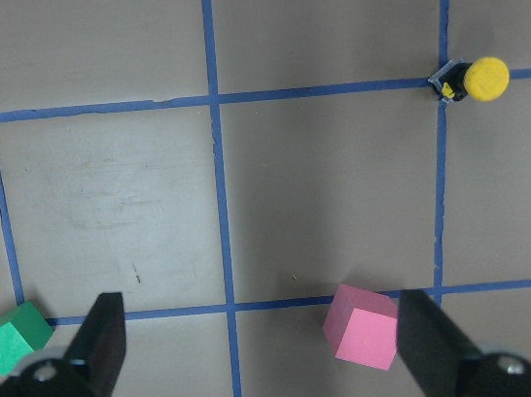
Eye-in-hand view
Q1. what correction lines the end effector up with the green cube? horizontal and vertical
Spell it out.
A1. Nine inches left / seven inches down

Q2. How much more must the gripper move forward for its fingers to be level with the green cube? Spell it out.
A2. Eleven inches

